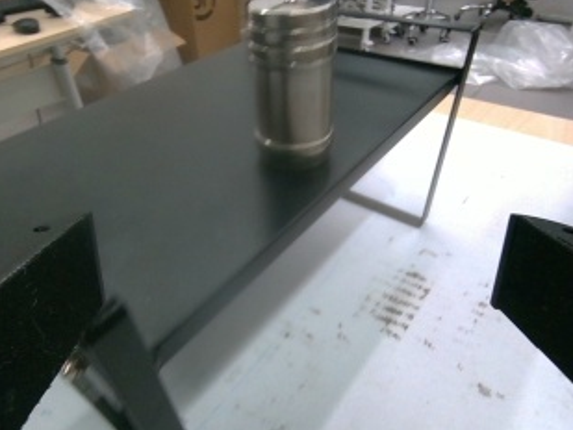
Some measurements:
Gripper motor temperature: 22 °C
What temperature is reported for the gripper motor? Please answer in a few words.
22 °C

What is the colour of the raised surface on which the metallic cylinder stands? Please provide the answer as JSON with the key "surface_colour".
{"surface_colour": "black"}

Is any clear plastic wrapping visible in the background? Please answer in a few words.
Yes, it is visible.

Distance, the canister near [292, 76] to the surface at [547, 156]?
That's roughly 436 mm.

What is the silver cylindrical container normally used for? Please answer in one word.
Storage

Find the depth of the surface at [559, 147].
Approximately 511 mm.

